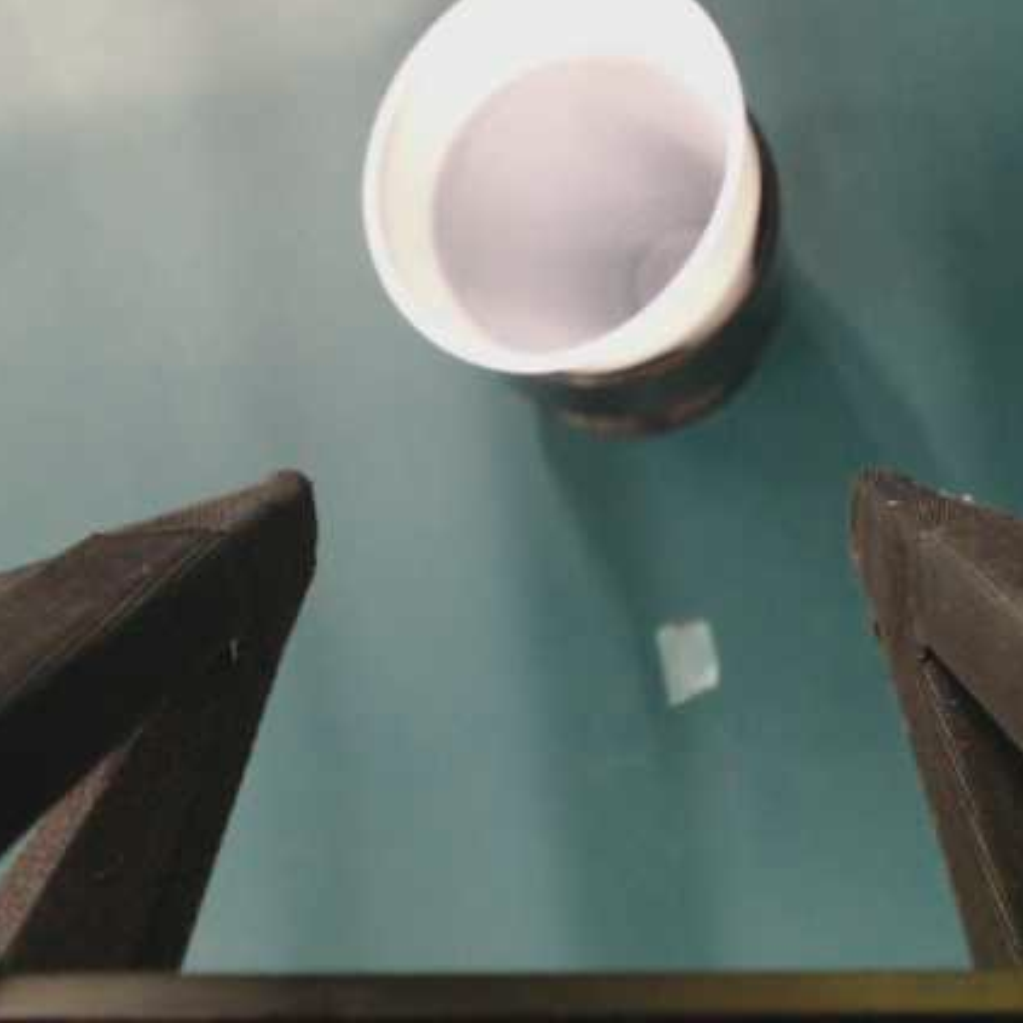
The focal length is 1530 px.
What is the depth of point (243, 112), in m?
0.387
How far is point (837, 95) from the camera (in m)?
0.368
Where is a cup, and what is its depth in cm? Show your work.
Position in the image: (571, 199)
Opposite edges: (396, 78), (768, 279)
Apparent span = √((768 - 396)² + (279 - 78)²) = 423 px
Physical span ≈ 8.4 cm
Distance = focal length × physical span / apparent span = 1530 × 8.4 / 423 = 30.4 cm
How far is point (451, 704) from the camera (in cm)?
35.0
